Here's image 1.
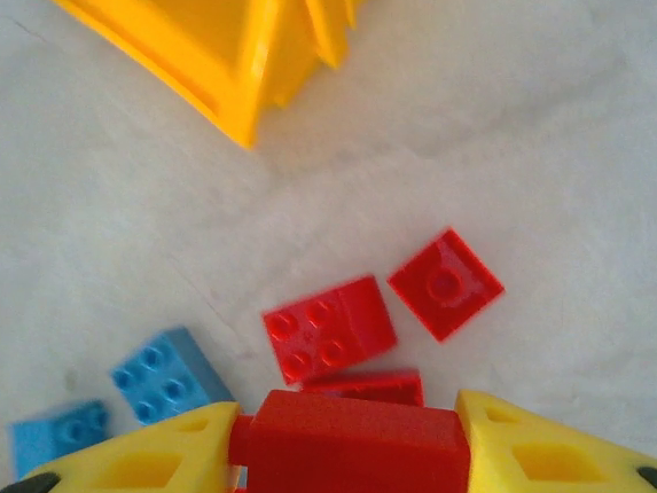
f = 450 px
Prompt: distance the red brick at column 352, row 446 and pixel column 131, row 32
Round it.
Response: 0.18 metres

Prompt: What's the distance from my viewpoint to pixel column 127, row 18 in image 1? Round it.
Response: 0.18 metres

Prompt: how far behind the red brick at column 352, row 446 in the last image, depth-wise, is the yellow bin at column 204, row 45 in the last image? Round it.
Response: 0.09 metres

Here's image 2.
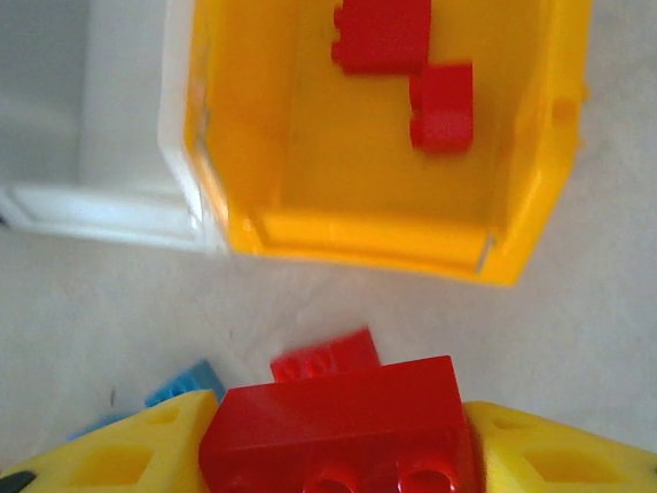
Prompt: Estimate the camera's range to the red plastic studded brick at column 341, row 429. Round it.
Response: 0.07 metres

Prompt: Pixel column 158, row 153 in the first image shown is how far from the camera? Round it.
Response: 0.21 metres

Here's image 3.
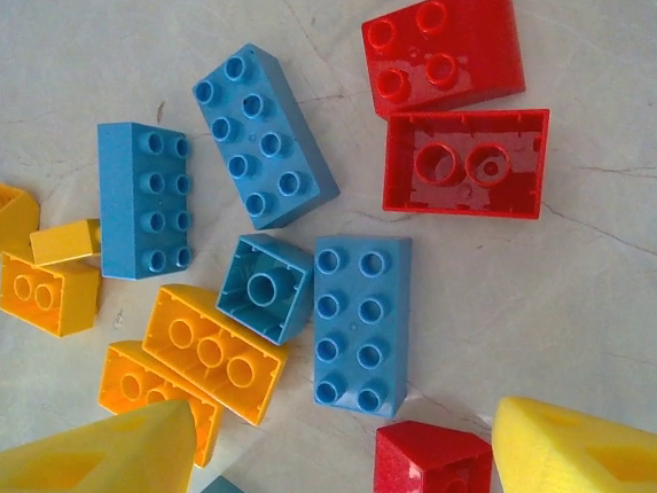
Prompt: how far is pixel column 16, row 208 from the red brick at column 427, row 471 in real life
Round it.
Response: 0.24 metres

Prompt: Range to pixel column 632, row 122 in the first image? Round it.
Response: 0.18 metres

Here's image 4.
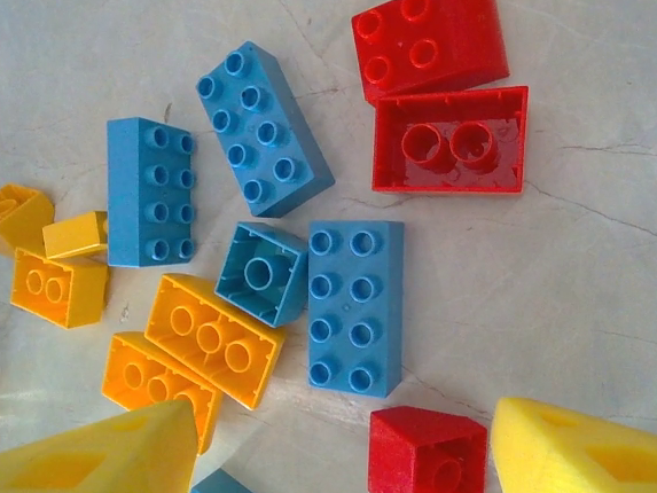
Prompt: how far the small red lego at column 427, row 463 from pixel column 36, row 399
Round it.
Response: 0.25 metres

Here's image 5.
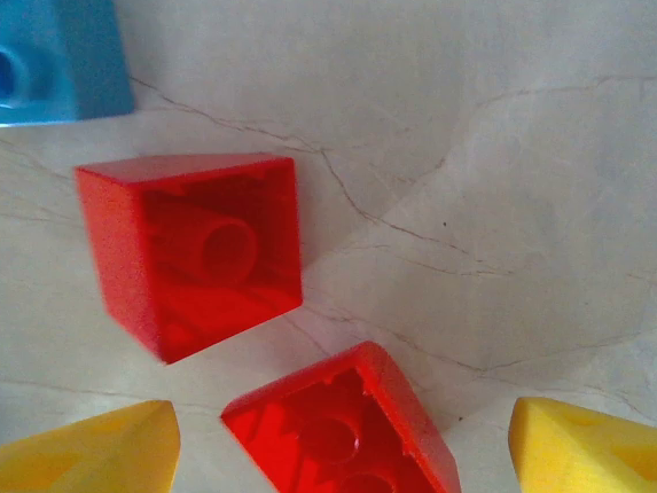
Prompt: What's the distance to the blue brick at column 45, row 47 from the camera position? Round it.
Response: 0.07 metres

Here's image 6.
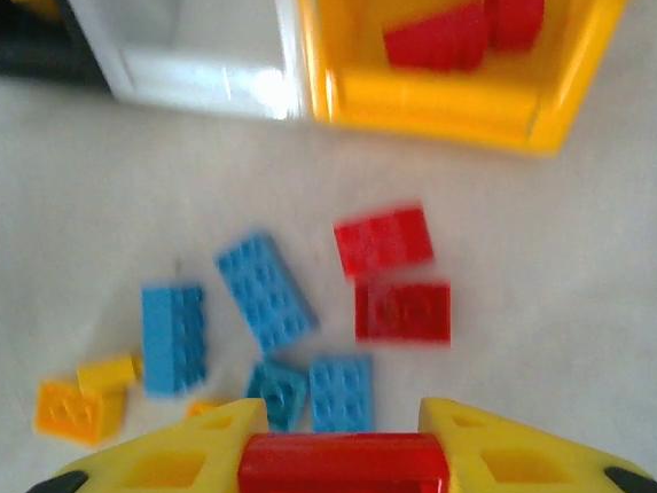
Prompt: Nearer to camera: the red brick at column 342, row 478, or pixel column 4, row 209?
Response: the red brick at column 342, row 478

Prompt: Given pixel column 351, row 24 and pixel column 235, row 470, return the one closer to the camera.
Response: pixel column 235, row 470

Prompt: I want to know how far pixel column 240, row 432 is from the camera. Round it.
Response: 0.07 metres

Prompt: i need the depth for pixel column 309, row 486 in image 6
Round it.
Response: 0.07 metres

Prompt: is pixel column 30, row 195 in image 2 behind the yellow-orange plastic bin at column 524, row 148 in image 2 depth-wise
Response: yes

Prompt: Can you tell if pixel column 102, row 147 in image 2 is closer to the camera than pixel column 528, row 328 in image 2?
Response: no

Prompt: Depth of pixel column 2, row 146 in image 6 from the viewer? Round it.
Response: 0.32 metres

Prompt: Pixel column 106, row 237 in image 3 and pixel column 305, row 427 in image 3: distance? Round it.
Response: 0.12 metres

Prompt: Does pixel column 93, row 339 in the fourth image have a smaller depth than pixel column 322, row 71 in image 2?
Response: no

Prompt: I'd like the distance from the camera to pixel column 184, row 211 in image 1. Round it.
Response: 0.21 metres

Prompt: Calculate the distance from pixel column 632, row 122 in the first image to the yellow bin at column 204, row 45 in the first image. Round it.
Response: 0.17 metres

